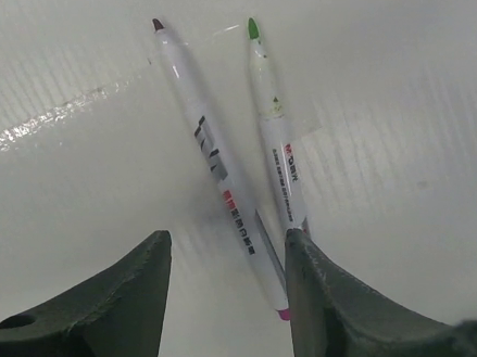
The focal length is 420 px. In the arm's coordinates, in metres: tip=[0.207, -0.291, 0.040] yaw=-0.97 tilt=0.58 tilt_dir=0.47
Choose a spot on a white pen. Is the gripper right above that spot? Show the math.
White pen: at (231, 180)
Spot straight below the gripper: (225, 213)
Error right in the image ≈ 0.002 m
Error up in the image ≈ 0.015 m
Image right, in the arm's axes = (cos(yaw), sin(yaw)) = (cos(-0.97), sin(-0.97)) = (0.565, -0.825)
Image up, in the arm's axes = (-sin(yaw), cos(yaw)) = (0.825, 0.565)
Move = error right · image right + error up · image up = 0.002 · (0.565, -0.825) + 0.015 · (0.825, 0.565) = (0.014, 0.007) m
Goal = tip + move = (0.207, -0.291) + (0.014, 0.007) = (0.221, -0.284) m
Distance to move = √(0.014² + 0.007²) = 0.016 m
Lined up (within 0.02 m)? 0.016 < 0.02, so yes
